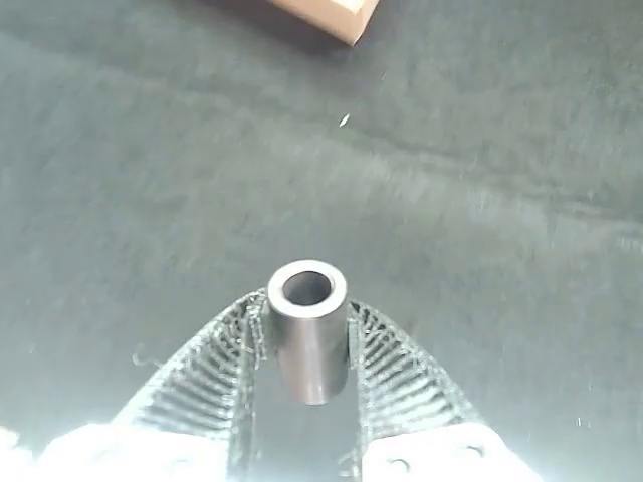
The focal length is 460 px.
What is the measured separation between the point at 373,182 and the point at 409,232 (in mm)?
34

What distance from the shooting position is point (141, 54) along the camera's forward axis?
252mm

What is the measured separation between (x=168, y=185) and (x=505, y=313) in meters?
0.20

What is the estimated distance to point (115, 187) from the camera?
0.26 meters

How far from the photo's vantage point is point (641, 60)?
0.24m

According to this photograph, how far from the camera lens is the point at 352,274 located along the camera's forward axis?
252 millimetres

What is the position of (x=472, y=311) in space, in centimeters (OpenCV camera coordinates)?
(8.5, 4.2, 24.9)

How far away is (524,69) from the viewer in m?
0.24

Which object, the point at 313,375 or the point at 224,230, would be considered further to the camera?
the point at 224,230

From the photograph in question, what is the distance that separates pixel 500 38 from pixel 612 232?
0.12 meters

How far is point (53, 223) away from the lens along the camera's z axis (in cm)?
25.9

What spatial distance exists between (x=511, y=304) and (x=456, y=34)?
0.485 feet

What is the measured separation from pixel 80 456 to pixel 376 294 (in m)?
0.19

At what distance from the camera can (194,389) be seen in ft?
0.30

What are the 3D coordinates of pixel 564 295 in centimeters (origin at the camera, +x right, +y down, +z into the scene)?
(13.3, 3.3, 24.6)

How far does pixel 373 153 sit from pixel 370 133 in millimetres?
11

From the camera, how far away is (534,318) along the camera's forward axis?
0.25m

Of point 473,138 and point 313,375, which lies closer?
point 313,375

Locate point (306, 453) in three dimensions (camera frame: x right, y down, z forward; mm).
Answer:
(-6, 123, 256)

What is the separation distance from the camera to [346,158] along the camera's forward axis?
250 millimetres

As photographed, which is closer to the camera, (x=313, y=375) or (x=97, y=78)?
(x=313, y=375)
